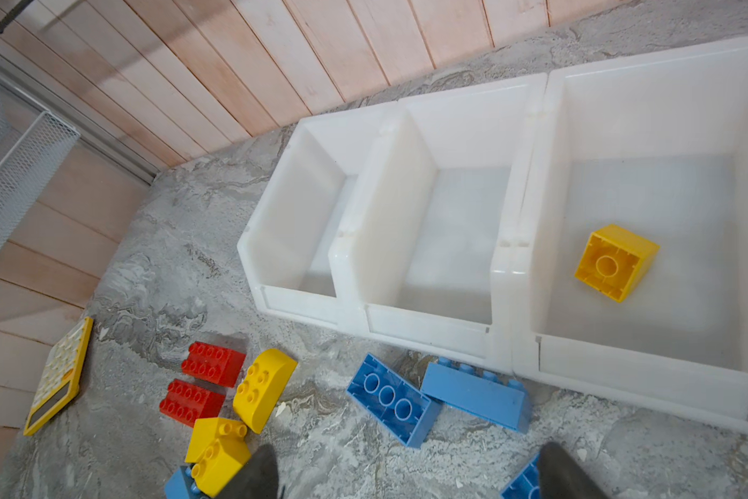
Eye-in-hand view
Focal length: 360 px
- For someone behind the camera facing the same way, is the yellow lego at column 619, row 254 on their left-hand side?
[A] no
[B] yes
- A
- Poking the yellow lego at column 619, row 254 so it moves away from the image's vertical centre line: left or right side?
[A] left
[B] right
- A
